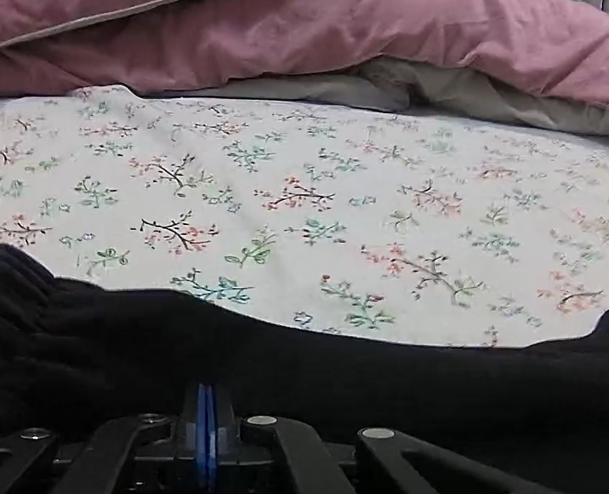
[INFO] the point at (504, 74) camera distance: 58.8 cm
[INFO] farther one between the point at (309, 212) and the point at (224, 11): the point at (224, 11)
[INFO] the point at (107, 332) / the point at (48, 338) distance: 1.9 cm
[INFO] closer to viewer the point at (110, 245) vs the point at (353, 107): the point at (110, 245)
